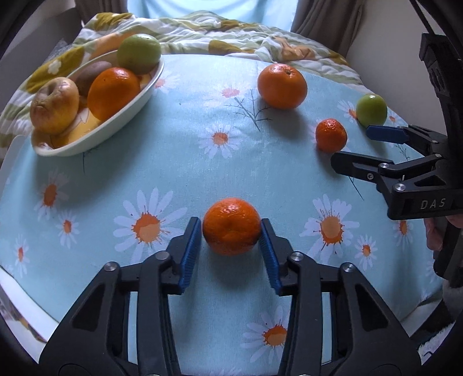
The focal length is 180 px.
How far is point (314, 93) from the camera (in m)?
0.221
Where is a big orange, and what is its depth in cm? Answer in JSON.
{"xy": [282, 86], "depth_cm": 15.9}
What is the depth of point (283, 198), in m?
0.144
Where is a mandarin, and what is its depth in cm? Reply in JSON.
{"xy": [231, 229], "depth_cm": 9.9}
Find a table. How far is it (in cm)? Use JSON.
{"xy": [179, 179], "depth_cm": 14.3}
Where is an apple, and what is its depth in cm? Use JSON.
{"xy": [371, 110], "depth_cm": 17.8}
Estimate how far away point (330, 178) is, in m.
0.158
